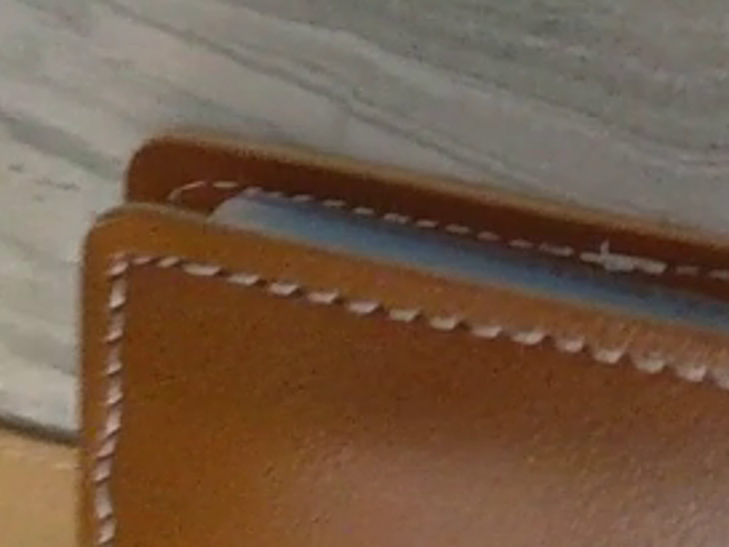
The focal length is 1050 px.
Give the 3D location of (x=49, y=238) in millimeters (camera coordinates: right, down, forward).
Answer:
(-31, -4, 111)

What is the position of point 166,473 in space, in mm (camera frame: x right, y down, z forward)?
(-16, 16, 90)

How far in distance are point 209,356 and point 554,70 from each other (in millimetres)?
37

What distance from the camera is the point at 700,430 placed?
76 millimetres

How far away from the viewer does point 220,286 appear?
81 millimetres

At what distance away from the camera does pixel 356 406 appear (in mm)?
82

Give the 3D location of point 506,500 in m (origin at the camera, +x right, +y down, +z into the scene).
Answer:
(0.011, 0.018, 0.082)

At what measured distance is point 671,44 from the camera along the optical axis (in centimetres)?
8.5

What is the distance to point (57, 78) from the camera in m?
0.102

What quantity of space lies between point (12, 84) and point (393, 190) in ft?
0.129

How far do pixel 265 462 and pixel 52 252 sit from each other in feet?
0.128

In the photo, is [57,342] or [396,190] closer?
[396,190]

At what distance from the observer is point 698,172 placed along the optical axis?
0.295 ft

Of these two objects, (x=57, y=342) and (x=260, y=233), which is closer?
(x=260, y=233)

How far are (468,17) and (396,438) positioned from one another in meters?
0.036

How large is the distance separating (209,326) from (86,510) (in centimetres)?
2.3

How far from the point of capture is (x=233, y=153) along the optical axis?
9.7 cm

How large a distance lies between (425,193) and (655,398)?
0.028 metres

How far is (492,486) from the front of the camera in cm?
8.2

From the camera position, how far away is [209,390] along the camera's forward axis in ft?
0.278
